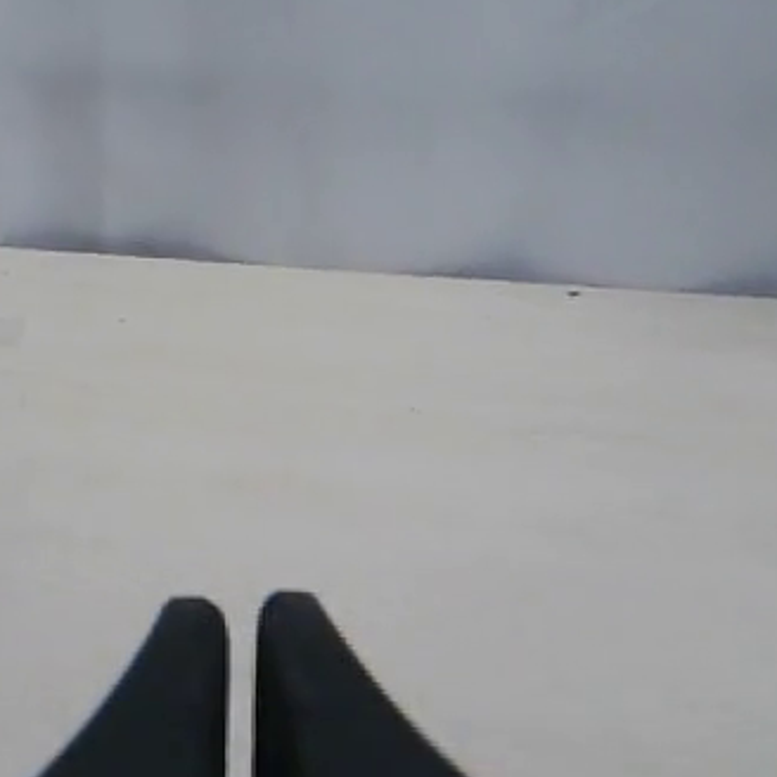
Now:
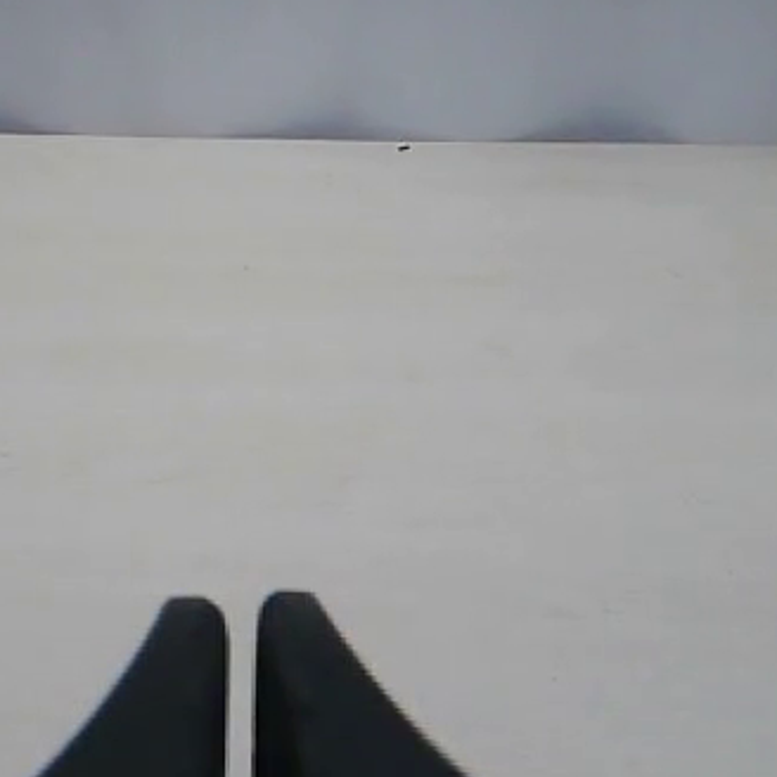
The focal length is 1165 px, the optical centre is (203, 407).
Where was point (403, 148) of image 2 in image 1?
[573, 293]
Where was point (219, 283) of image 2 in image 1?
[389, 425]
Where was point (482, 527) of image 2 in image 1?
[638, 703]
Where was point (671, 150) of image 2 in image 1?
out of view
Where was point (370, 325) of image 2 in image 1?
[535, 480]
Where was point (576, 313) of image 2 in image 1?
[747, 484]
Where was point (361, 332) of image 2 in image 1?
[526, 487]
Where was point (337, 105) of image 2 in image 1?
[513, 249]
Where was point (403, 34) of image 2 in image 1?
[584, 187]
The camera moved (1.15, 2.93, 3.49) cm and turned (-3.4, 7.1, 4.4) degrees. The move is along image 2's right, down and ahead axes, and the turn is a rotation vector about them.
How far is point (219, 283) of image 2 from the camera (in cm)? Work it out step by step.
Match in image 1: (389, 425)
Lens distortion: small
Corrected for the turn = (389, 425) rotated by (3.4, -7.1, -4.4) degrees = (241, 347)
Disparity in y = 347 - 283 = 64 px
Pixels from centre = 347 - 407 = -60 px
Depth = (focal length · move down - pixels from centre · move ahead) / disparity = (1165 · 2.93 - (-60) · 3.49) / 64 = (3413.45 - (-209.4)) / 64 = 3622.85 / 64 = 56.6 cm
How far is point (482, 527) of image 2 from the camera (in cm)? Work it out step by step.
Match in image 1: (638, 703)
Lens distortion: small
Corrected for the turn = (638, 703) rotated by (3.4, -7.1, -4.4) degrees = (493, 594)
Disparity in y = 594 - 527 = 67 px
Pixels from centre = 594 - 407 = 187 px
Depth = (focal length · move down - pixels from centre · move ahead) / disparity = (1165 · 2.93 - 187 · 3.49) / 67 = (3413.45 - 652.63) / 67 = 2760.82 / 67 = 41.2 cm
